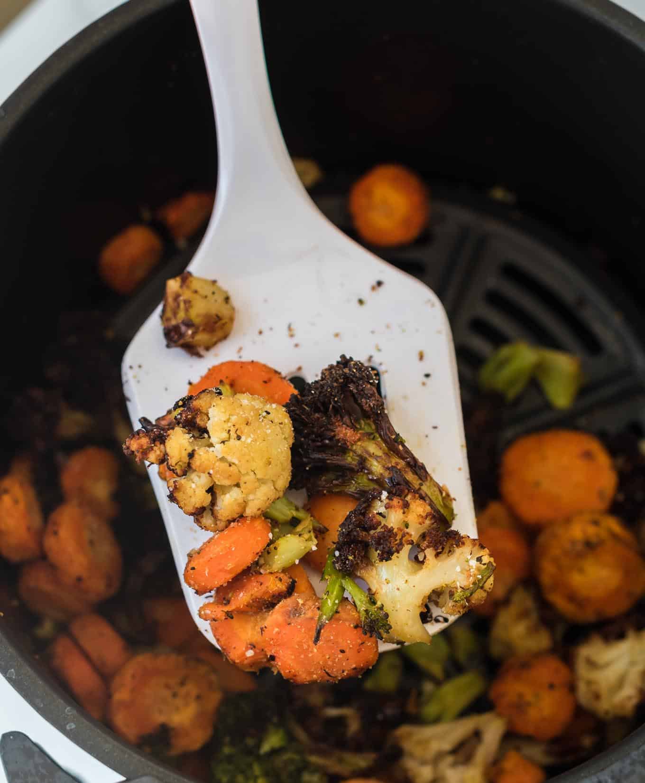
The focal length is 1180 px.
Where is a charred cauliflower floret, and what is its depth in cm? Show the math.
Pixel: (220, 455)
Edge pixels: (124, 447), (290, 459)
Span in the image = √((290 − 124)² + (459 − 447)²) = 166 px
True span ≈ 3.7 cm
Depth = focal length × true span / span in the image = 1180 × 3.7 / 166 = 26.3 cm
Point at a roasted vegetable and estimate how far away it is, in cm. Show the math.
Pixel: (355, 441)
Edge pixels: (302, 391), (448, 525)
Span in the image = √((448 − 302)² + (525 − 391)²) = 198 px
True span ≈ 4.6 cm
Depth = focal length × true span / span in the image = 1180 × 4.6 / 198 = 27.4 cm
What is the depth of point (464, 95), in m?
0.342
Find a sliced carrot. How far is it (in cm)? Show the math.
Pixel: (330, 647)
Edge pixels: (264, 629), (378, 656)
Span in the image = √((378 − 264)² + (656 − 629)²) = 117 px
True span ≈ 2.6 cm
Depth = focal length × true span / span in the image = 1180 × 2.6 / 117 = 26.2 cm
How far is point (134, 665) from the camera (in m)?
0.320
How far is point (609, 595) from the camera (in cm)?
32.9
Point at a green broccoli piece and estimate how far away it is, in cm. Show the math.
Pixel: (358, 598)
Edge pixels: (322, 575), (384, 636)
Span in the image = √((384 − 322)² + (636 − 575)²) = 87 px
True span ≈ 1.9 cm
Depth = focal length × true span / span in the image = 1180 × 1.9 / 87 = 25.8 cm
